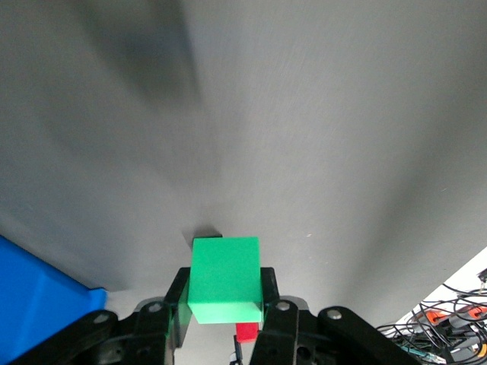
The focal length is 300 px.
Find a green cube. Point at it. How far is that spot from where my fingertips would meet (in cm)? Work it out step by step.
Where the fingertips would meet: at (227, 297), depth ≈ 16.4 cm
Green cube: at (224, 279), depth ≈ 13.8 cm
Ahead = object depth − fingertip depth = 13.8 − 16.4 = -2.6 cm
Right of the fingertips ≈ 0.0 cm
Down from the fingertips ≈ -1.8 cm
Total distance = √(ahead² + right² + down²) = √((-2.6)² + 0.0² + (-1.8)²) = 3.2 cm
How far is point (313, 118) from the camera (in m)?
0.222
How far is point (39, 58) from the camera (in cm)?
16.9
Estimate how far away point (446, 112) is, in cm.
23.1
